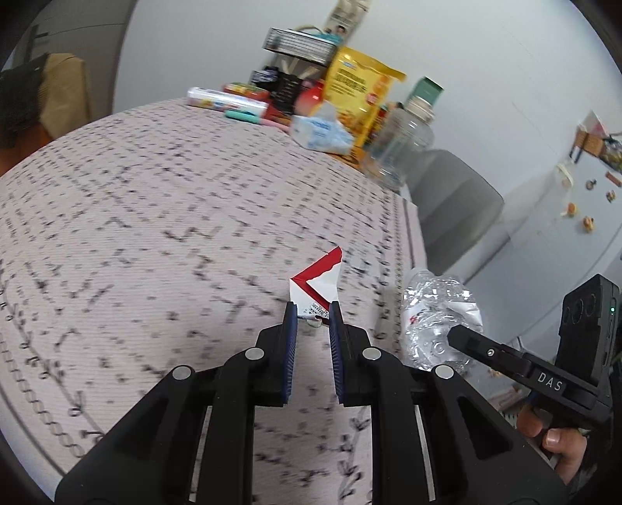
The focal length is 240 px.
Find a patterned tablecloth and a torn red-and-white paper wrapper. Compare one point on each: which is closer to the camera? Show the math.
Patterned tablecloth: pixel (156, 202), depth ≈ 22.1 cm
Torn red-and-white paper wrapper: pixel (317, 282), depth ≈ 15.6 cm
Depths: 15.6 < 22.1
Closer: torn red-and-white paper wrapper
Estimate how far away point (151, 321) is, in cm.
14.4
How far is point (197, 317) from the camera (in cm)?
16.4
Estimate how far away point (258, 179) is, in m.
0.331
